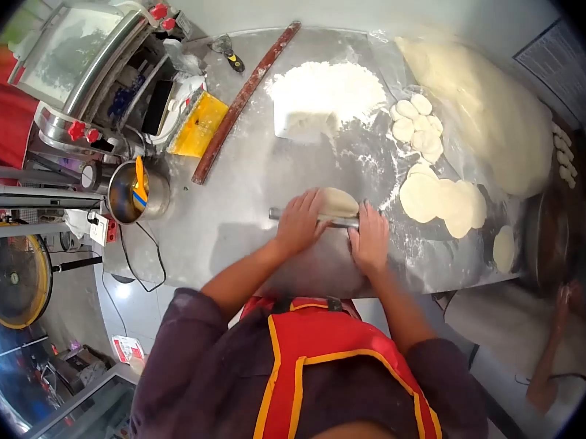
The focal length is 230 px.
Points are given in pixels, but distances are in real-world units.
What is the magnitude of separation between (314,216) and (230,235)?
0.662 feet

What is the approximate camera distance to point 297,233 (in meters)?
0.448

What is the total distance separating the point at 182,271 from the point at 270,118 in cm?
45.4

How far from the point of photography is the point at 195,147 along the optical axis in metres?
0.502

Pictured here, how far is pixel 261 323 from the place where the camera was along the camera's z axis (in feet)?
0.955

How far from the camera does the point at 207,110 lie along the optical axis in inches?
19.70

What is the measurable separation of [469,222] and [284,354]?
0.595m

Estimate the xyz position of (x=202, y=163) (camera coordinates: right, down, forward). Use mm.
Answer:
(-219, -135, 502)

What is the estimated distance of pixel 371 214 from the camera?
1.576 ft

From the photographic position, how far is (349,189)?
51.5cm

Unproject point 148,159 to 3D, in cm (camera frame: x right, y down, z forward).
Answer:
(-39.2, -16.4, 50.6)

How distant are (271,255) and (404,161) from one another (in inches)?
15.85

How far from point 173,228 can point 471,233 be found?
83.1cm

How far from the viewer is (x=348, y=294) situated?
1.759 ft

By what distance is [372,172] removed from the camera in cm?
51.1

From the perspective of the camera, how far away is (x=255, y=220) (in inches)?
20.84

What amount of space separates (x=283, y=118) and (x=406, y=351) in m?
0.567

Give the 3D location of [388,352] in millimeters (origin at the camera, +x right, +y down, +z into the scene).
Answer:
(112, 154, 211)
